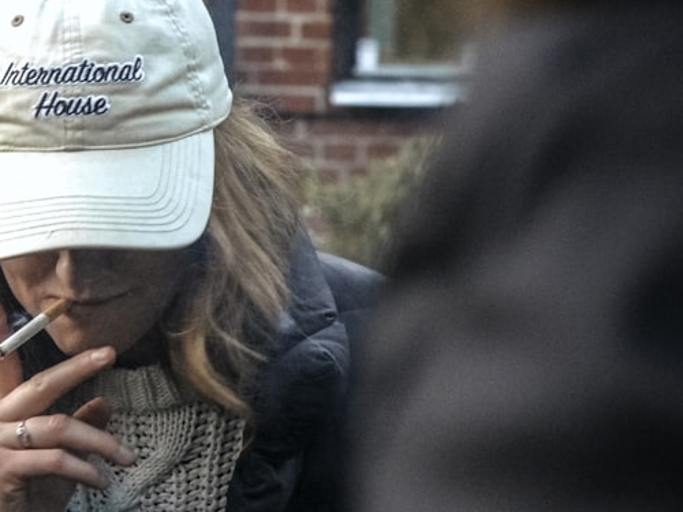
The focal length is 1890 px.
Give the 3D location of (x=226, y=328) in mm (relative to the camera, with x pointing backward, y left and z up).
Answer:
(-1949, 119, -75)

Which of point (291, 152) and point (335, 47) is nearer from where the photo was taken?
point (291, 152)

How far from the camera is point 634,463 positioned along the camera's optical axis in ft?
2.28

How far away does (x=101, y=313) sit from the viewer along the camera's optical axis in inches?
74.4

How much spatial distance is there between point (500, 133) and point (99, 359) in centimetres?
105

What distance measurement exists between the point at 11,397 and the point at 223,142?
0.44m

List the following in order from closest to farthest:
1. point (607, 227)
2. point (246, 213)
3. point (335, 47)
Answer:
point (607, 227) < point (246, 213) < point (335, 47)

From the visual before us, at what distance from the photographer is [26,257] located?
6.22ft

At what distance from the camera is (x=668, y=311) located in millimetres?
688

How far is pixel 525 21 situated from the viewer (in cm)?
74

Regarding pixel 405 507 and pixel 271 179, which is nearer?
pixel 405 507

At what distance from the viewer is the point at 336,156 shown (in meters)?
6.94

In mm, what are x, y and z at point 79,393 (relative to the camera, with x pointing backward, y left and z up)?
(-2035, 283, -149)

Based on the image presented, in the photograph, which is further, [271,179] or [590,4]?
[271,179]

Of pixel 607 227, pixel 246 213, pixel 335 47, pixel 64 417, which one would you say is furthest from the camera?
pixel 335 47

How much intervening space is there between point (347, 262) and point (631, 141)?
1542 millimetres

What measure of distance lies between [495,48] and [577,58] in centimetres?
4

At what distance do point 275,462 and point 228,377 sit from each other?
4.1 inches

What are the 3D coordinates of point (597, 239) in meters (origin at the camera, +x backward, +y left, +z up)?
(-0.70, -0.09, 0.01)

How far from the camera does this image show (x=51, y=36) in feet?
6.20

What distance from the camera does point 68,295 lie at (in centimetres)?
187

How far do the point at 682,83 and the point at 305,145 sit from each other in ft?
20.3

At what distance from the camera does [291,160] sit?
2130 mm
